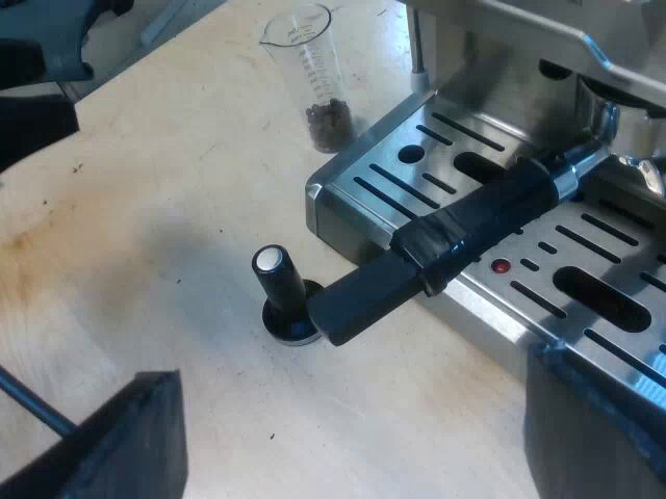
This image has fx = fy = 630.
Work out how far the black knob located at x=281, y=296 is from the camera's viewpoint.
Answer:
41.8 cm
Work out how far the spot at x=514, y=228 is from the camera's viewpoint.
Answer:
27.6 cm
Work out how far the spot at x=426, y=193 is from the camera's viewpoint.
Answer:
42.3 cm
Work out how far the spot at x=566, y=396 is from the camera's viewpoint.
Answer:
9.6 cm
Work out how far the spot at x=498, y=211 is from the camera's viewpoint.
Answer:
27.1 cm
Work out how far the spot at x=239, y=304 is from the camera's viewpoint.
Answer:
47.5 cm
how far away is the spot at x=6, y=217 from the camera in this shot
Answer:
59.5 cm
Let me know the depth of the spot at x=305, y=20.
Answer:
49.4 cm
